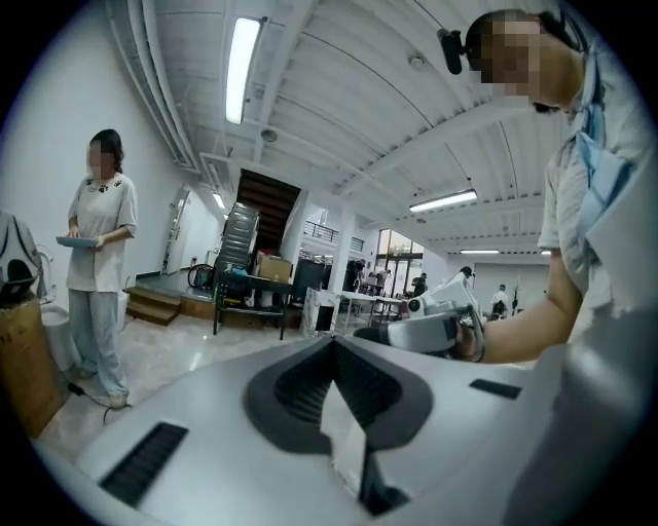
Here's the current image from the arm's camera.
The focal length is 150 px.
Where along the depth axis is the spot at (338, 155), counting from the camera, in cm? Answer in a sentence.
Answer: The spot at (338, 155) sits 216.3 centimeters from the camera.
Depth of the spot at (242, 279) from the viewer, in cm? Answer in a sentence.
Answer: From where the picture was taken, the spot at (242, 279) is about 184.0 centimeters away.
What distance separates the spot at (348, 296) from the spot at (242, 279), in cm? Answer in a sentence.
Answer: Going straight from the spot at (348, 296) to the spot at (242, 279) covers 197.6 centimeters.
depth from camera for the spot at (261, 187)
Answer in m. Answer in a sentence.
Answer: The spot at (261, 187) lies at roughly 2.928 meters from the camera.
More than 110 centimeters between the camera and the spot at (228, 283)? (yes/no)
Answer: Yes.
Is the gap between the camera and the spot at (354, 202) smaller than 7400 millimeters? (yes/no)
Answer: Yes.
